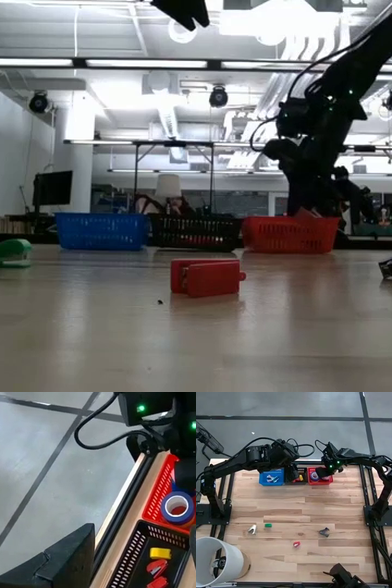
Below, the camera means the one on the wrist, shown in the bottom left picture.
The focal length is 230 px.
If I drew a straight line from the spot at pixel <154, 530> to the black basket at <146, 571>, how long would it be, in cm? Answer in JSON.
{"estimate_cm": 8.1}

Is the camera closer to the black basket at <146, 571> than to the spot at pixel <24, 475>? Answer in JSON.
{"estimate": true}

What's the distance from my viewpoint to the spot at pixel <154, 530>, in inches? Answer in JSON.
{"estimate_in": 17.0}

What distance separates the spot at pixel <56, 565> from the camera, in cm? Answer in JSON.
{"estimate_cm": 6.8}

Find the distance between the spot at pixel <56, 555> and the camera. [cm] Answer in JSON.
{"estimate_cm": 7.4}

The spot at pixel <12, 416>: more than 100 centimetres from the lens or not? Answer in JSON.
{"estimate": true}

